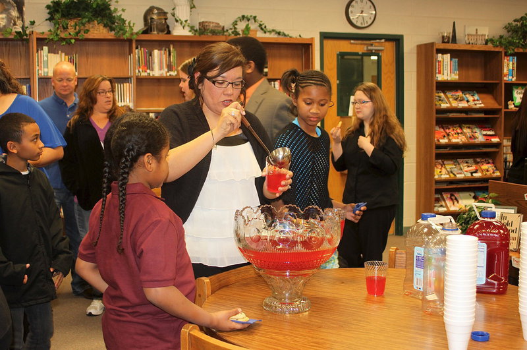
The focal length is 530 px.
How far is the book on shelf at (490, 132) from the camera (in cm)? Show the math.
Edges: (477, 126), (499, 141)
Physical span ≈ 33.2 cm
Span in pixels = √((499 - 477)² + (141 - 126)²) = 27 px
Distance from the camera = focal length · physical span / span in pixels = 530 · 33.2 / 27 = 651.7 cm
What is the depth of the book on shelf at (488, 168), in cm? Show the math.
Edges: (475, 159), (500, 175)
Physical span ≈ 37.0 cm
Span in pixels = √((500 - 475)² + (175 - 159)²) = 30 px
Distance from the camera = focal length · physical span / span in pixels = 530 · 37.0 / 30 = 653.7 cm
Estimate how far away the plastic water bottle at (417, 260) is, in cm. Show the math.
Edges: (428, 212), (406, 295)
Physical span ≈ 25.8 cm
Span in pixels = √((428 - 406)² + (295 - 212)²) = 86 px
Distance from the camera = focal length · physical span / span in pixels = 530 · 25.8 / 86 = 159.0 cm
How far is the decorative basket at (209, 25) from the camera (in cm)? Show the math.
Edges: (198, 26), (223, 26)
Physical span ≈ 26.4 cm
Span in pixels = 223 - 198 = 25 px
Distance from the camera = focal length · physical span / span in pixels = 530 · 26.4 / 25 = 559.7 cm
